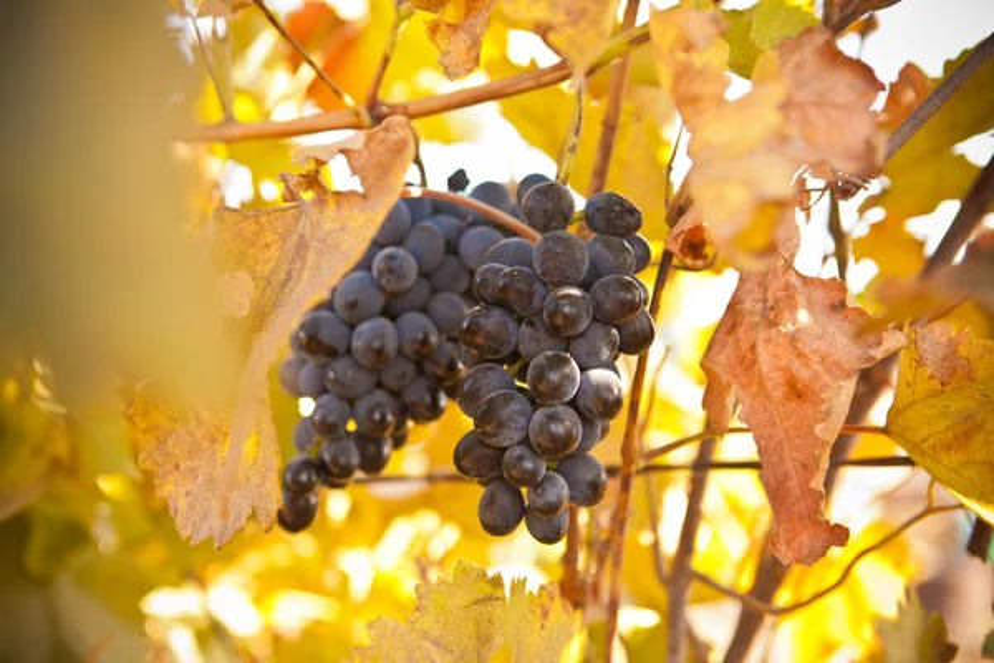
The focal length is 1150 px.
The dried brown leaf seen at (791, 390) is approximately 6.4 cm in width.
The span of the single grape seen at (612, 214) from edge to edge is 1.3 cm.
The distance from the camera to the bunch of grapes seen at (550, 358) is 35.3 cm.
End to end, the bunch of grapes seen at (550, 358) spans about 10.8 cm.
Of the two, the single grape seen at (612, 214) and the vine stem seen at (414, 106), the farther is the vine stem.
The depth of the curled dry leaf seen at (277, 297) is 34.6 cm.
